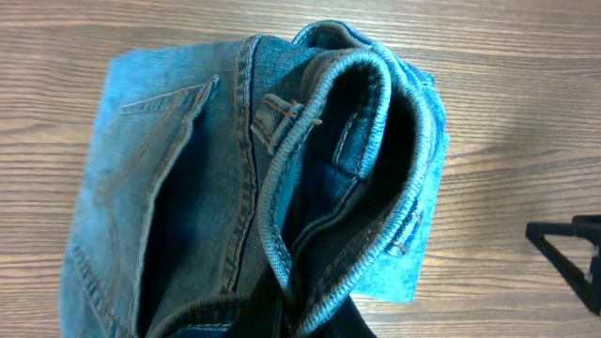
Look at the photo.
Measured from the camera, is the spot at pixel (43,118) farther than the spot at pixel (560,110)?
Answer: Nope
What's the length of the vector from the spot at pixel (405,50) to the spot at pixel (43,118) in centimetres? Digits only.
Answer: 34.2
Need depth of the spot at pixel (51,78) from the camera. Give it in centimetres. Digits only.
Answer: 26.5
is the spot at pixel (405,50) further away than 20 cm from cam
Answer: Yep
